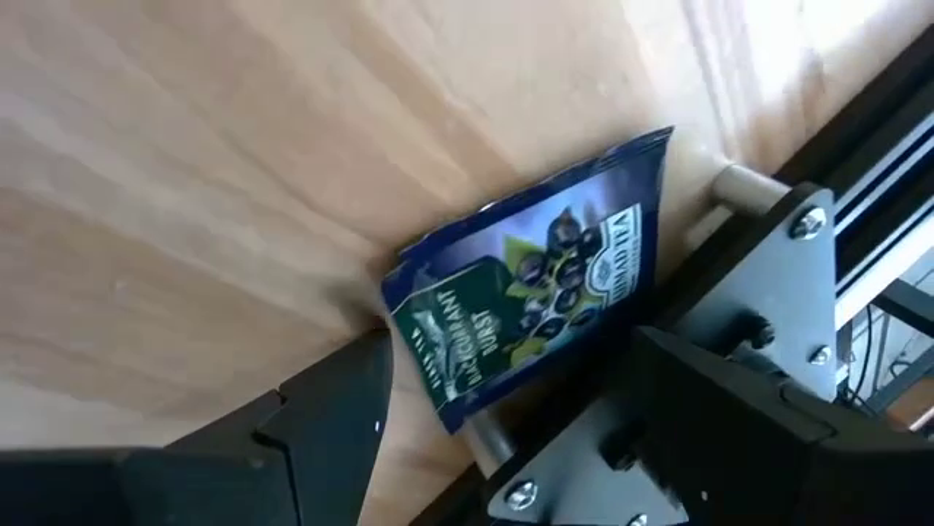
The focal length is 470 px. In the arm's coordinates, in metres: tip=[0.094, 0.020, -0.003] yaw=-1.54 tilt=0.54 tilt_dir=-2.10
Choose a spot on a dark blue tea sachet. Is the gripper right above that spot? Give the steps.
Dark blue tea sachet: pixel (533, 316)
Going straight down, the gripper lands at: (520, 346)
Gap right in the picture ~ 0.002 m
Gap up in the picture ~ 0.009 m
Picture right, in the arm's axes = (cos(yaw), sin(yaw)) = (cos(-1.54), sin(-1.54)) = (0.031, -1.000)
Picture up, in the arm's axes = (-sin(yaw), cos(yaw)) = (1.000, 0.031)
Move = gap right * picture right + gap up * picture up = 0.002 * (0.031, -1.000) + 0.009 * (1.000, 0.031) = (0.009, -0.002) m
Target = tip + move = (0.094, 0.020) + (0.009, -0.002) = (0.103, 0.018) m
Length of the move = sqrt(0.009**2 + (-0.002)**2) = 0.009 m
Lined up (within 0.02 m)? 0.009 < 0.02, so yes
